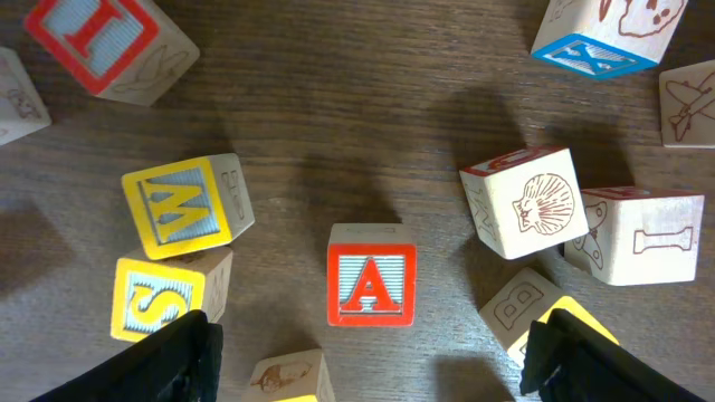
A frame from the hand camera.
Operator: relative position of the cube at (637, 250) wrt fingertips in gripper coords
Measure in cm. No need to be exact. Don't use digits.
Robot: Right ten centimetres; up zero centimetres; forward four centimetres.
Operator: relative position of the block at (187, 195) wrt fingertips in gripper coords
Measure in cm. No need to be exact. Don't use digits.
Robot: Left six centimetres; up two centimetres; forward four centimetres.
